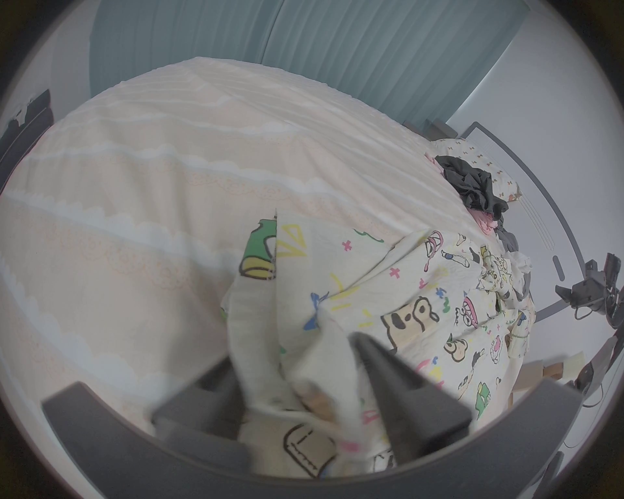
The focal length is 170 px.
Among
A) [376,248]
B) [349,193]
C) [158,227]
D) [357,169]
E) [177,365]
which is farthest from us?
[357,169]

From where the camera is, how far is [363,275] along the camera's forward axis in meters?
0.131

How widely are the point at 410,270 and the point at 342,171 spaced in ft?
0.383

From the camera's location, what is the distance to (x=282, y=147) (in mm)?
156

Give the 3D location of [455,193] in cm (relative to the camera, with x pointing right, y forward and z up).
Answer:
(49.9, 45.3, 19.4)

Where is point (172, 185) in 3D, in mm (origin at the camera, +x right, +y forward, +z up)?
(-98, 93, 45)

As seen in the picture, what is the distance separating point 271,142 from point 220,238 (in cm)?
12.4

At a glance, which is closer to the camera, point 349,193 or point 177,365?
point 177,365

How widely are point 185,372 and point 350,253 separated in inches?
5.02

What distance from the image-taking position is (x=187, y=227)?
3.36 inches

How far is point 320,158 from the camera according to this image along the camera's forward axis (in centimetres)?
16.3

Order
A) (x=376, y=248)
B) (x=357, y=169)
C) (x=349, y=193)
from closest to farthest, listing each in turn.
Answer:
(x=376, y=248) → (x=349, y=193) → (x=357, y=169)

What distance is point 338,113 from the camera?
0.344 m

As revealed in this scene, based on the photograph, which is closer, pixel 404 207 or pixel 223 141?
pixel 223 141

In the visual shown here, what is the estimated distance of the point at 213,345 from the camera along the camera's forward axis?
64 millimetres

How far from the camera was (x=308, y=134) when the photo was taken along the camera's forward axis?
20.7 cm

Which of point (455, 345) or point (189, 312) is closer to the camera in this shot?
point (189, 312)

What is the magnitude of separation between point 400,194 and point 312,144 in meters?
0.144

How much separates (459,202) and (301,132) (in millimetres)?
552

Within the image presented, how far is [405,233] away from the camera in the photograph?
16.8 cm

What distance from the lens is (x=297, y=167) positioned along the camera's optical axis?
0.147 metres

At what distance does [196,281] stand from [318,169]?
0.141 m

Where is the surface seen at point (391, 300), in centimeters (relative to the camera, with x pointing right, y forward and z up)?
(6.4, 12.2, -4.1)
